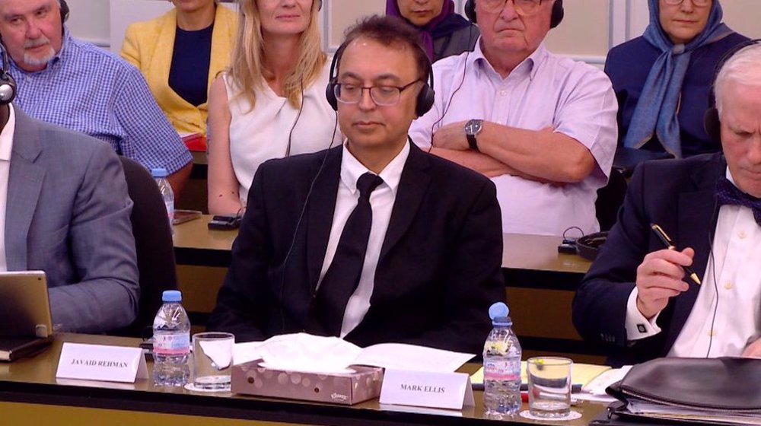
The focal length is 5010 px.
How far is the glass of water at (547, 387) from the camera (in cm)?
827.2
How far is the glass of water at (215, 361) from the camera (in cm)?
844.7
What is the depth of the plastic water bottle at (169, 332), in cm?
846.7
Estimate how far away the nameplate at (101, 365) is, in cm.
845.3
